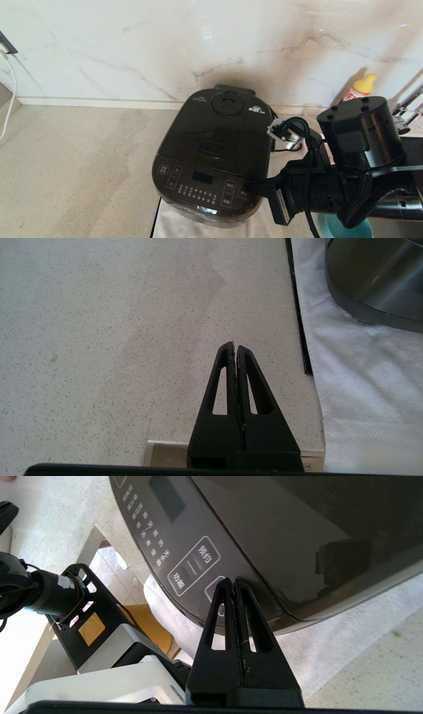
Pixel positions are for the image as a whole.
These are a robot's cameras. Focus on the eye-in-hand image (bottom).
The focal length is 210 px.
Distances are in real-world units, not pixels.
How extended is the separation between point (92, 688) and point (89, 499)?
0.482 metres

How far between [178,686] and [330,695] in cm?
24.2

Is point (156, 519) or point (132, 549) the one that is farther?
point (132, 549)

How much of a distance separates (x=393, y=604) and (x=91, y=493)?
0.631 m

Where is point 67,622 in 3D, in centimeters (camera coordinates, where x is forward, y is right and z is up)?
(47.3, -32.1, -6.4)

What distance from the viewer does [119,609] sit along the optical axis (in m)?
0.450

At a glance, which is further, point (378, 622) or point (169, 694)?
point (169, 694)

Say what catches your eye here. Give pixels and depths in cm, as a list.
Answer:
- control panel (185, 542): 15.0 cm

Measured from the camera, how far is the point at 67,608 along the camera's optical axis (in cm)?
45.0

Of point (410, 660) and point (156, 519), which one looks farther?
point (410, 660)

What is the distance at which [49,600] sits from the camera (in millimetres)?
412

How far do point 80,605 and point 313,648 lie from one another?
46.4 cm

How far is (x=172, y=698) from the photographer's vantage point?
338 mm

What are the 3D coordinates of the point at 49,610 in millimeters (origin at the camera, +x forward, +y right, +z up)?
(430, -328, -34)

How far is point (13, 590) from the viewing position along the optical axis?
0.356 m

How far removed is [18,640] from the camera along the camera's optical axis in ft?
2.292

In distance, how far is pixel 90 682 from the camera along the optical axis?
9.25 inches

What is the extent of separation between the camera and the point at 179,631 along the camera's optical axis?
1.261 ft
